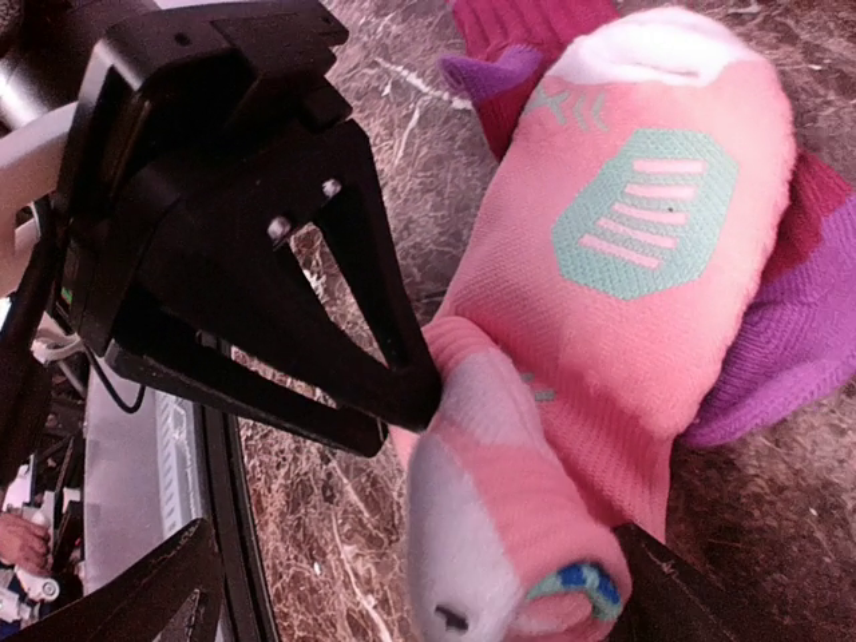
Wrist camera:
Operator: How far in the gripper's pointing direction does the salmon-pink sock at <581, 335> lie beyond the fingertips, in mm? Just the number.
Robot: 27
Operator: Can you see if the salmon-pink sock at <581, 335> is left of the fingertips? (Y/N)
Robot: N.
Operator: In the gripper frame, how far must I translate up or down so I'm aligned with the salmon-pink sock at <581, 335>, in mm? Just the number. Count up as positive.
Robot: 41
